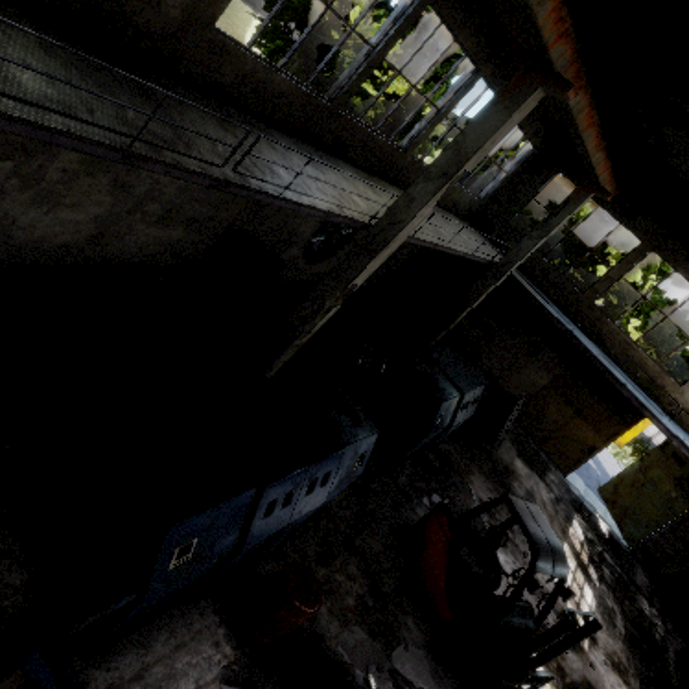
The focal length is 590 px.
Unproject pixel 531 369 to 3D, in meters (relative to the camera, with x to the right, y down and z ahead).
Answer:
(6.67, 0.66, 22.53)

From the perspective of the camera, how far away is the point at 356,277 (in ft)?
34.9

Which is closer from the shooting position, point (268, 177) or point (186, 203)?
point (268, 177)

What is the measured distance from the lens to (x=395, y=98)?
69.1ft

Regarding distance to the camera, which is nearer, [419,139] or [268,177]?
[268,177]

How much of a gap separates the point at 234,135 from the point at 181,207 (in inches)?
111

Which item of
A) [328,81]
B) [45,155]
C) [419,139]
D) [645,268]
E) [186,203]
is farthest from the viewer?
[645,268]

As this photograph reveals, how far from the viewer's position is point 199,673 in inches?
284

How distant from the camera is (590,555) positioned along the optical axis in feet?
62.2

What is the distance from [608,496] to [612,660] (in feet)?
31.1

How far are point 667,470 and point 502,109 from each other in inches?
693

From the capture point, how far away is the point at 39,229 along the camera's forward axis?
8738 millimetres

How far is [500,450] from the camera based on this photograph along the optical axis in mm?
19837

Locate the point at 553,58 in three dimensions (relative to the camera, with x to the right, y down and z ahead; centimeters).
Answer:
(307, -429, 850)

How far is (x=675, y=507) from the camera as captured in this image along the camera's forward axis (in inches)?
847

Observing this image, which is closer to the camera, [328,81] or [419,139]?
[419,139]

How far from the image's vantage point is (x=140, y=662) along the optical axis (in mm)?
6759

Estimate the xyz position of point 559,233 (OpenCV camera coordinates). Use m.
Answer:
(8.76, -4.84, 24.88)

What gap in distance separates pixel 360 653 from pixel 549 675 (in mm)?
3309

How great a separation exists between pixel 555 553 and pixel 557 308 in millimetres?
12656

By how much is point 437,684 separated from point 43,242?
930cm

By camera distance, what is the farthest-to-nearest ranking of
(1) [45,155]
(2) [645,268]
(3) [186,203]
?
(2) [645,268], (3) [186,203], (1) [45,155]

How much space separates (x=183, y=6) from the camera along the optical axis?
7.11 metres
